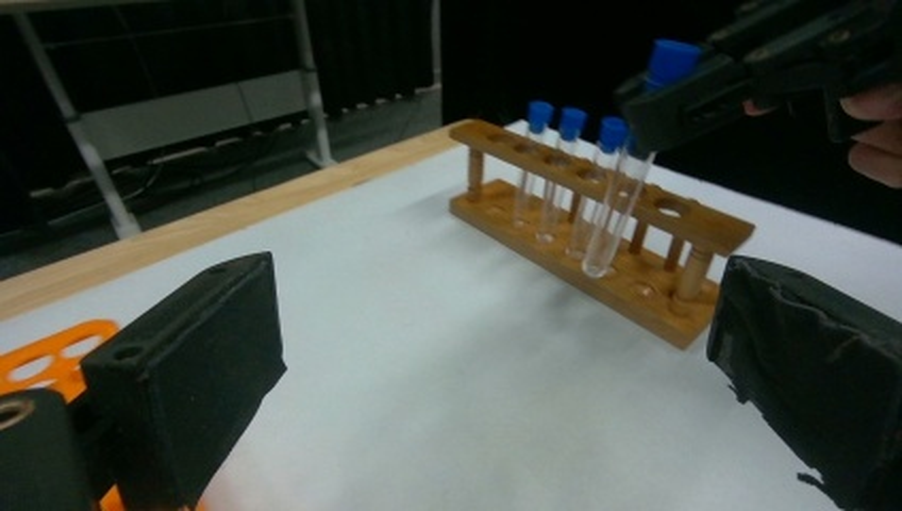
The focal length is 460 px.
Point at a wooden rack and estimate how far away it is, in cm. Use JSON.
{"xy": [658, 290], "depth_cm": 33.6}
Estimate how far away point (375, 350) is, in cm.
31.1
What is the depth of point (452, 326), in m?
0.328
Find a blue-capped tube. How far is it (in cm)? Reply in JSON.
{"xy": [539, 111], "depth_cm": 33.6}
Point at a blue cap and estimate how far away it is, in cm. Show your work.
Location: (675, 56)
Edges: (650, 63), (690, 72)
Size in pixels = sqrt((690 - 650)^2 + (72 - 63)^2) = 41 px
Real size ≈ 1.5 cm
Distance = focal length * real size / size in pixels = 460 * 1.5 / 41 = 16.8 cm
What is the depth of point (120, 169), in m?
1.856
